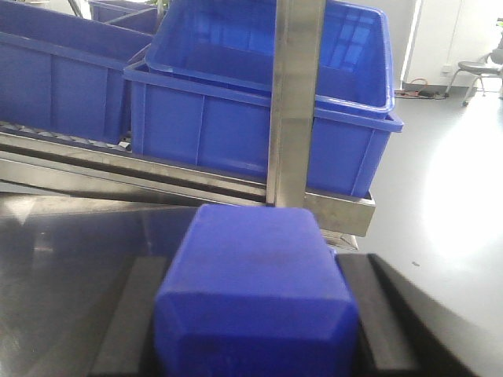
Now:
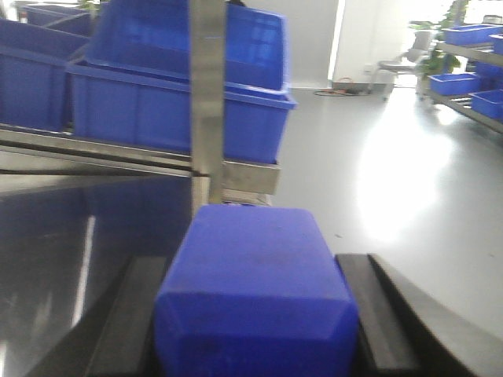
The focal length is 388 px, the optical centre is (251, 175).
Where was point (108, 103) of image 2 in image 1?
[171, 116]
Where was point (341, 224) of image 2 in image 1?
[417, 248]
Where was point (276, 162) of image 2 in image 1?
[369, 197]
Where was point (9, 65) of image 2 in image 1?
[62, 69]
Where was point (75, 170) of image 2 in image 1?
[129, 194]
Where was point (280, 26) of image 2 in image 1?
[379, 24]
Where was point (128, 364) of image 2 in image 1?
on the gripper
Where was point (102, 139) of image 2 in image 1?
[162, 157]
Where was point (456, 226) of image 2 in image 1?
out of view
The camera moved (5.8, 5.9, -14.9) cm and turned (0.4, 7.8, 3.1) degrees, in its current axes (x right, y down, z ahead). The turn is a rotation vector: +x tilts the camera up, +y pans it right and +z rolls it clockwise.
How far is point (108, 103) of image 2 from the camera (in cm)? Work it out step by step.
In image 1: (171, 116)
Lens distortion: small
Without the rotation = (171, 116) rotated by (-0.4, -7.8, -3.1) degrees = (111, 123)
Parallax in y = 123 − 103 = 20 px
Pixels from centre = 123 − 175 = -52 px
Depth = (focal length × move down − pixels from centre × move ahead) / parallax = (388 × 5.9 − (-52) × (-14.9)) / 20 = (2289.2 − 774.8) / 20 = 1514.4 / 20 = 75.7 cm
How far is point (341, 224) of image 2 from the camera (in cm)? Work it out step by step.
In image 1: (417, 248)
Lens distortion: small
Without the rotation = (417, 248) rotated by (-0.4, -7.8, -3.1) degrees = (361, 240)
Parallax in x = 361 − 341 = 20 px
Pixels from centre = 361 − 251 = 110 px
Depth = (focal length × move right − pixels from centre × move ahead) / parallax = (388 × 5.8 − 110 × (-14.9)) / 20 = (2250.4 − (-1639)) / 20 = 3889.4 / 20 = 194.5 cm
